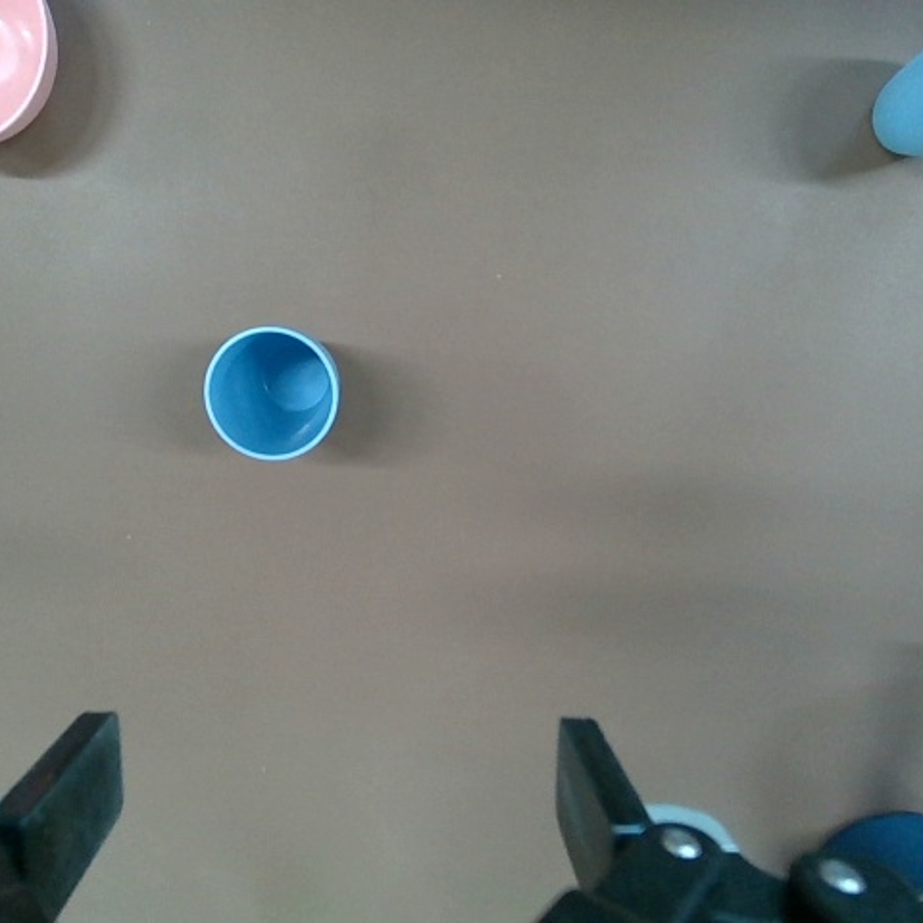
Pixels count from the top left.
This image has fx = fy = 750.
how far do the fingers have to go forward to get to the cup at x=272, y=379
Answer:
38.6cm.
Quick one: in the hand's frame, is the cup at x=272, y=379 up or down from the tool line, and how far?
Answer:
7.7cm up.
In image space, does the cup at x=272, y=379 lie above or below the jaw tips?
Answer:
Above.
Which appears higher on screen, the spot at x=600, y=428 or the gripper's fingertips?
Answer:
The spot at x=600, y=428.
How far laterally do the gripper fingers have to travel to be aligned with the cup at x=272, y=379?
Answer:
7.4cm to the left.
